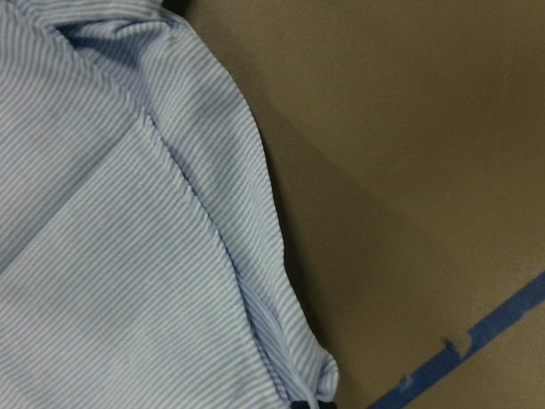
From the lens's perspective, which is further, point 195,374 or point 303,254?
point 303,254

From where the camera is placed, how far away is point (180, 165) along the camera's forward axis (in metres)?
0.174

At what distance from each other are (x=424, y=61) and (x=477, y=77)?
0.075 ft

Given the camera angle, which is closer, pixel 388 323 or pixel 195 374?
pixel 195 374

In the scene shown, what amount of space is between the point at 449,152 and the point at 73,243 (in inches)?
6.45

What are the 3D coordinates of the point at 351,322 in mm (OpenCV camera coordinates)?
(36, 53, 185)

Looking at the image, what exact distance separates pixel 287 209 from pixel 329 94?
53mm

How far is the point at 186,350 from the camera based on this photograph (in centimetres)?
16.3

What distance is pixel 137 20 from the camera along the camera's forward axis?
0.576 feet

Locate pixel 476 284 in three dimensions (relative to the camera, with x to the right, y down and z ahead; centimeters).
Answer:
(8.9, 3.5, 17.8)

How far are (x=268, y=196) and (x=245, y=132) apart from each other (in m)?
0.030

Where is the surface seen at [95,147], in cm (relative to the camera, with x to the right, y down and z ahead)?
(-7.6, -2.4, 17.7)

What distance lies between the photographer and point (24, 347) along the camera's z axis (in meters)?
0.174

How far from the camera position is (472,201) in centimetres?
17.5

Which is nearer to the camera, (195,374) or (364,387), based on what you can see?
(195,374)

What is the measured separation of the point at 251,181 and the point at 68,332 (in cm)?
9.9

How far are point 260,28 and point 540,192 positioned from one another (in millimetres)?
138

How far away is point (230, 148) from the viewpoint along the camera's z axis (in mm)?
176

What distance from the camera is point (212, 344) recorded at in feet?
0.529

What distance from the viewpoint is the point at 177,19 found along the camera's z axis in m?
0.178

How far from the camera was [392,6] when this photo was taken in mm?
172
